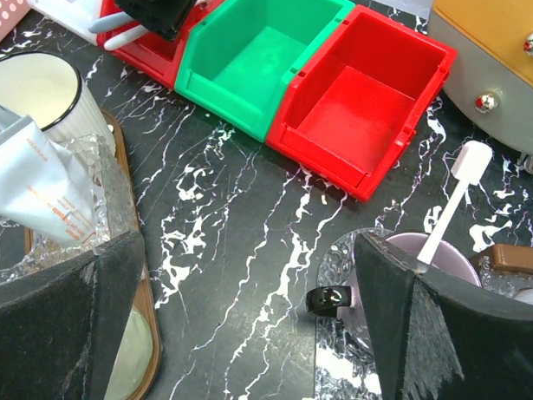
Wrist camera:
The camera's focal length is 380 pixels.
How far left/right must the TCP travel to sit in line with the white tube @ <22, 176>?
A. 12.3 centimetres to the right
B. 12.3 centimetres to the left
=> B.
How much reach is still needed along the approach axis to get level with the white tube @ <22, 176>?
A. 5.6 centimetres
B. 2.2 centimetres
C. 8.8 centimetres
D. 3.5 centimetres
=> A.
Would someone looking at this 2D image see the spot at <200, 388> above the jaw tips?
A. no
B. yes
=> A.
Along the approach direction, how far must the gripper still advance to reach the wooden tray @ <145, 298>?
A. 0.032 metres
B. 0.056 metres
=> B.
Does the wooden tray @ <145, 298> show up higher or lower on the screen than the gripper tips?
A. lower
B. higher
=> A.
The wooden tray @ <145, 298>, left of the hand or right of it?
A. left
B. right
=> A.
